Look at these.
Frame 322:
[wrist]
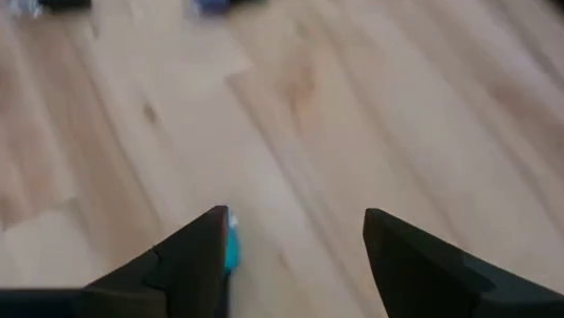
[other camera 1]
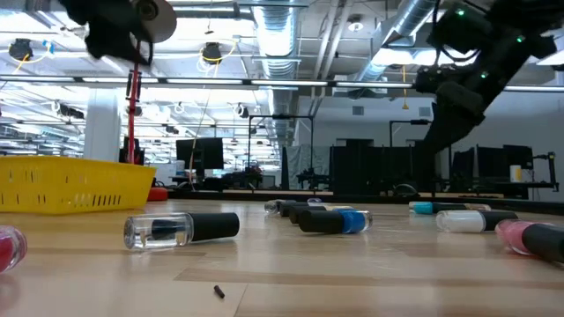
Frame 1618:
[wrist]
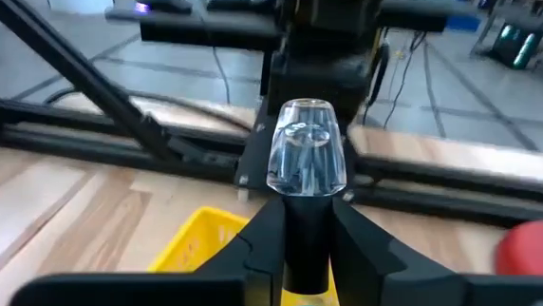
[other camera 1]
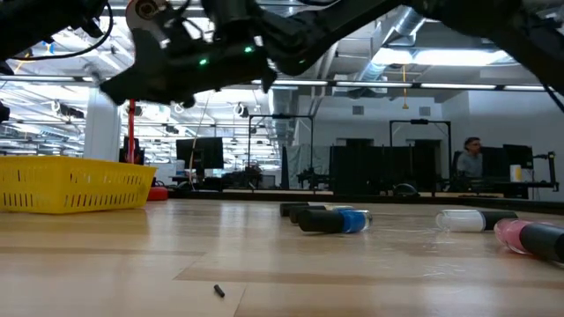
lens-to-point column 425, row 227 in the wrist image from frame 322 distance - 21 cm
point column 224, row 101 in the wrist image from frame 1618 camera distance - 232 cm
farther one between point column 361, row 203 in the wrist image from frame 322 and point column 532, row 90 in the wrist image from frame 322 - Point column 532, row 90 in the wrist image from frame 322
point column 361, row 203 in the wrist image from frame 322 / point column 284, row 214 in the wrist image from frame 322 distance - 5 cm
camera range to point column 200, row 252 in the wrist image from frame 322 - 8 cm
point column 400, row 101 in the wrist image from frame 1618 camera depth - 266 cm
